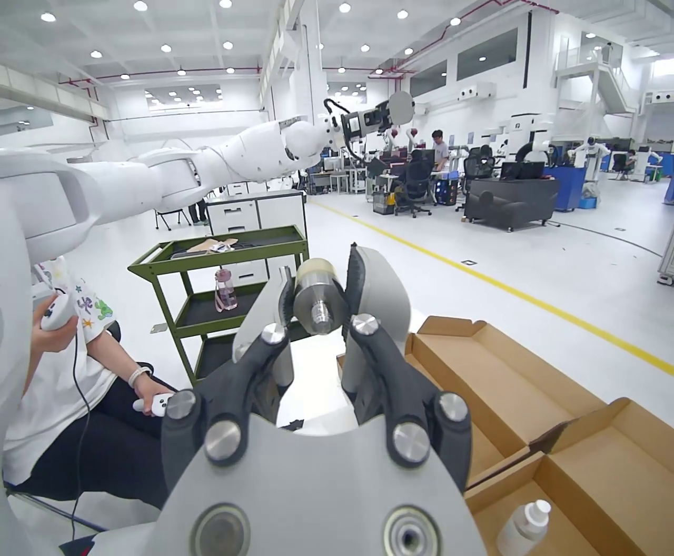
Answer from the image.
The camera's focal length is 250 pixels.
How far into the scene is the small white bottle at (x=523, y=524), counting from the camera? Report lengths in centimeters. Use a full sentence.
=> The small white bottle at (x=523, y=524) lies at roughly 25.1 centimeters from the camera.
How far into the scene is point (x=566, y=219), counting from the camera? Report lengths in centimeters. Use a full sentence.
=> Point (x=566, y=219) lies at roughly 335.8 centimeters from the camera.
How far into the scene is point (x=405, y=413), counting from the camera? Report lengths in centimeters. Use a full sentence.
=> Point (x=405, y=413) lies at roughly 6.3 centimeters from the camera.
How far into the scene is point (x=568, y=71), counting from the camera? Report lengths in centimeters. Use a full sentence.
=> Point (x=568, y=71) lies at roughly 402.2 centimeters from the camera.
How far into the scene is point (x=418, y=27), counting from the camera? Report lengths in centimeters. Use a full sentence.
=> Point (x=418, y=27) lies at roughly 488.3 centimeters from the camera.
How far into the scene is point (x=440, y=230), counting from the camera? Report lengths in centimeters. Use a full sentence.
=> Point (x=440, y=230) lies at roughly 343.4 centimeters from the camera.
